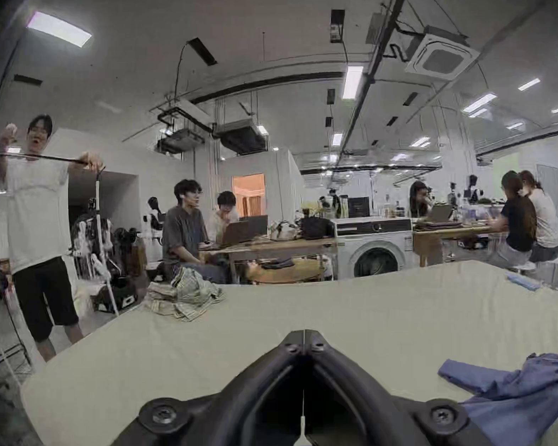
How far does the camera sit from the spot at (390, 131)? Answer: about 7652 mm
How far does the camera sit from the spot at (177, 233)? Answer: about 1583 mm
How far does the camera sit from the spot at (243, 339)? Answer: about 531 mm
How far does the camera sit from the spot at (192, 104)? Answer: about 3484 mm
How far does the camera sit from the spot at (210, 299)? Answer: about 813 mm
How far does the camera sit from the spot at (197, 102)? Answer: about 3814 mm
